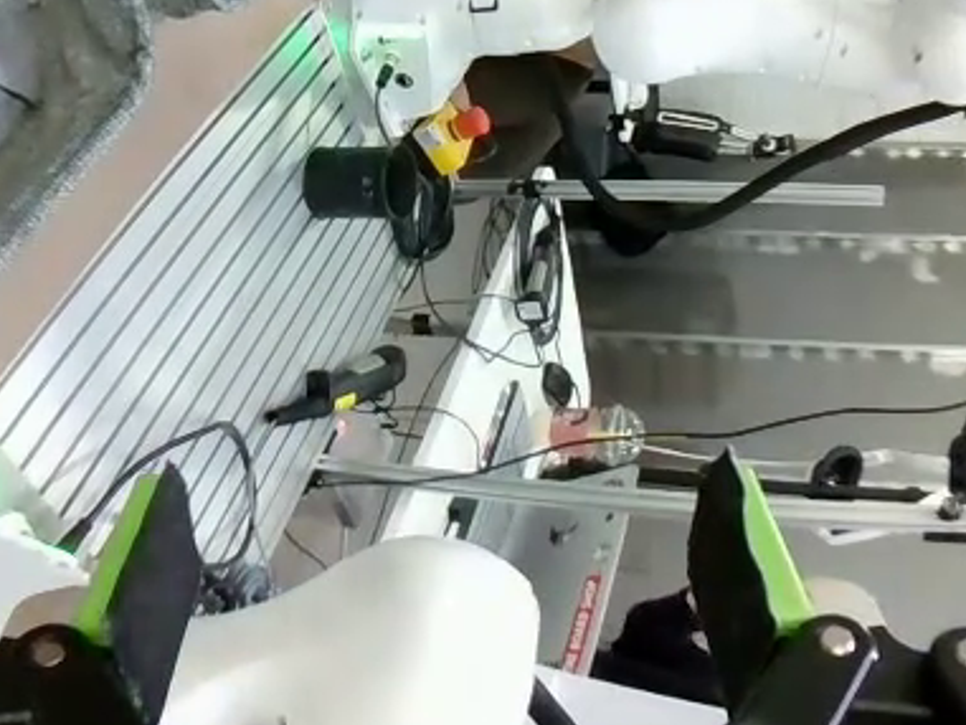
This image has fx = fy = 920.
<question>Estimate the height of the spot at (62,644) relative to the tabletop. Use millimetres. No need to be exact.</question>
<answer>289</answer>
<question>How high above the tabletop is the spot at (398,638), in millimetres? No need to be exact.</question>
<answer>208</answer>
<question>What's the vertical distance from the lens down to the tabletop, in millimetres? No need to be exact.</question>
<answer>361</answer>
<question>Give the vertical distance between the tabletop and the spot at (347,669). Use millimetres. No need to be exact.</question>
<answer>189</answer>
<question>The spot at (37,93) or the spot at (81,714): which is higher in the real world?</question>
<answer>spot at (81,714)</answer>
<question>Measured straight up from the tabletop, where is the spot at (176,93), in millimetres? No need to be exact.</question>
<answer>0</answer>
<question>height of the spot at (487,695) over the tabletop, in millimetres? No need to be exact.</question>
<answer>248</answer>
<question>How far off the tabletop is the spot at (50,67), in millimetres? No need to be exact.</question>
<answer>24</answer>
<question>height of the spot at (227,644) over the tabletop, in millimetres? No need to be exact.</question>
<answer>121</answer>
